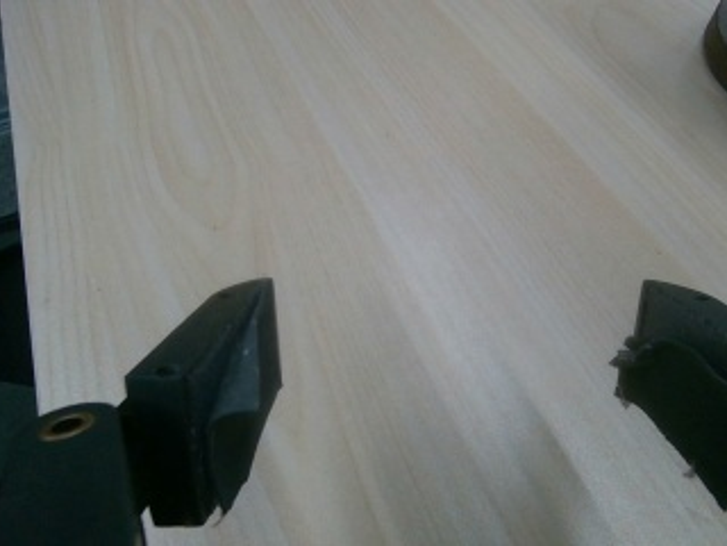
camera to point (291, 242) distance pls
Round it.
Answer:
17 centimetres
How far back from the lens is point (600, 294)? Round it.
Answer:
15 centimetres
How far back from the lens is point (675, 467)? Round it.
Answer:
12 centimetres
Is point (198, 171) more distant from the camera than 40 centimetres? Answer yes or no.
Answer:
no
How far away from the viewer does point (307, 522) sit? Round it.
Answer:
12 centimetres
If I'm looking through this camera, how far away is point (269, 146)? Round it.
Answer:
19 centimetres
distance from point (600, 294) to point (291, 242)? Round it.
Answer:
10 centimetres
